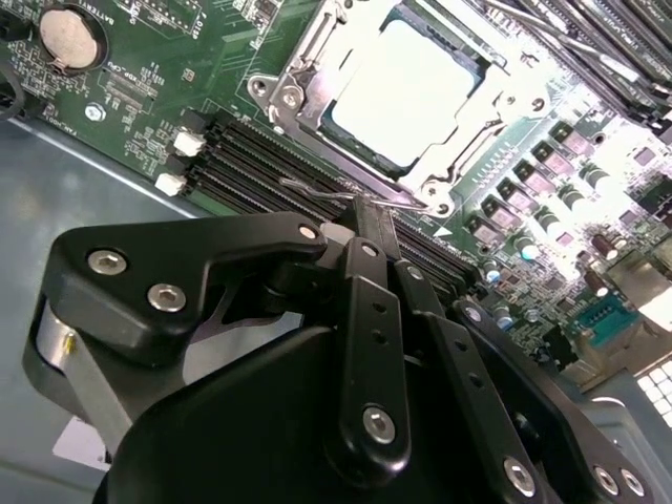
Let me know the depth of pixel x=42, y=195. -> 15.8cm
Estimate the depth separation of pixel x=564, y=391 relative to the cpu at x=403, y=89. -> 6.4cm
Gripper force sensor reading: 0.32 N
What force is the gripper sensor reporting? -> The gripper force sensor reports 0.32 N.
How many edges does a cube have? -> A cube has twelve edges.
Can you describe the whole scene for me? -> A black robotic hand with several jointed fingers reaches over a green computer motherboard. A bright, shiny processor sits in a metal socket, with rows of dark memory slots beside it. Small capacitors and other components are spread across the board, along with a round coin battery near the corner.
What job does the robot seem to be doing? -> Working on a computer's CPU socket
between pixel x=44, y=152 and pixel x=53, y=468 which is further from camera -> pixel x=44, y=152
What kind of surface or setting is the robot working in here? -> It is working over a green circuit board mounted in a grey metal enclosure.
